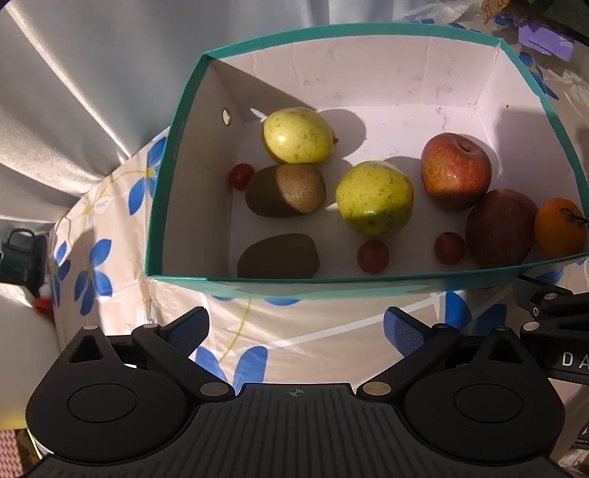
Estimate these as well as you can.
> What depth would a depth sensor at the camera report for the surface at (252, 92) (cm)? Just the number.
25.4
> Next, the distance between the surface at (252, 92) and the surface at (105, 433). In cm, please. Just the number.
29.3
> So which is further, the surface at (403, 207) or the surface at (110, 111)?
surface at (110, 111)
> Find the real distance, not the image one, between the surface at (301, 368) and the surface at (110, 111). In cm, please. Just the number.
34.8
> Which is closer: the surface at (105, 433), the surface at (301, 368)?
surface at (105, 433)
> Range to the surface at (123, 251) (cm)? Just the number.
28.6
> How far back from the lens is the surface at (345, 62) (cm)? Just the number.
21.5
> how far apart the surface at (403, 207) and the surface at (123, 251)
In cm, please. Just the number.
30.2
